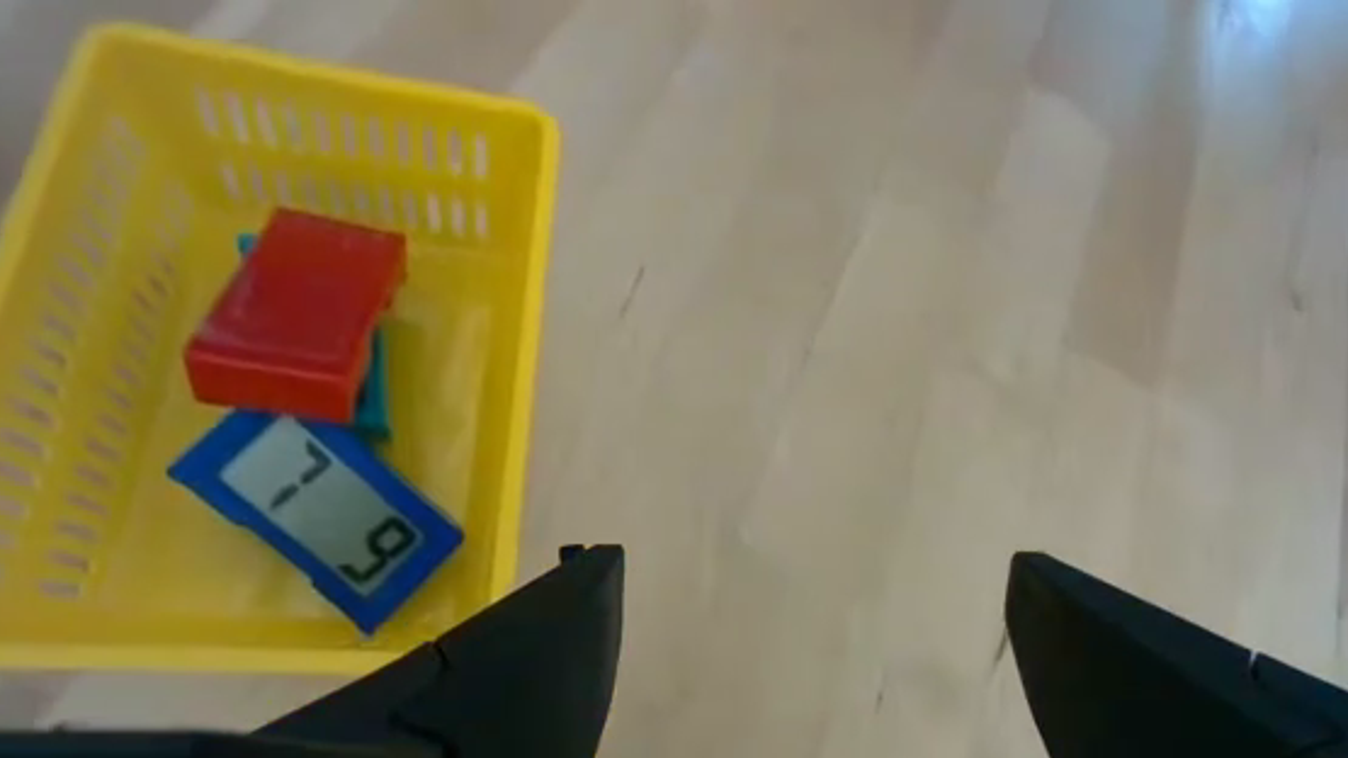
(1) Is the red block or the yellow basket the nearer one?
Solution: The red block
(2) Find the true width of the red block.
Solution: ~3.4cm
(3) how far is it the yellow basket seen at [520, 180] to the red block seen at [297, 309]
Solution: ~7.3cm
